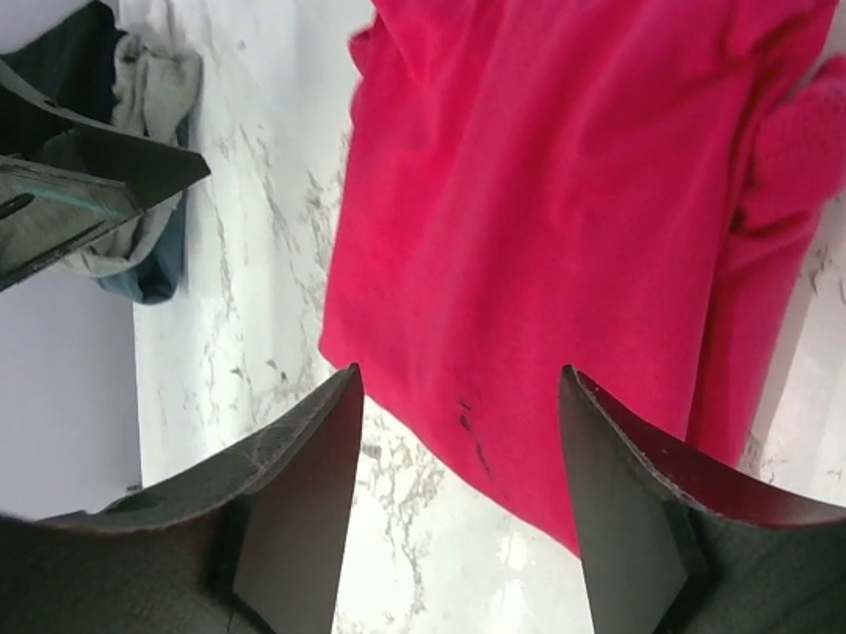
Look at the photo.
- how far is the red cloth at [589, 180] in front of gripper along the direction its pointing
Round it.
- 7 centimeters
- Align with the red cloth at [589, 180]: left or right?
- right
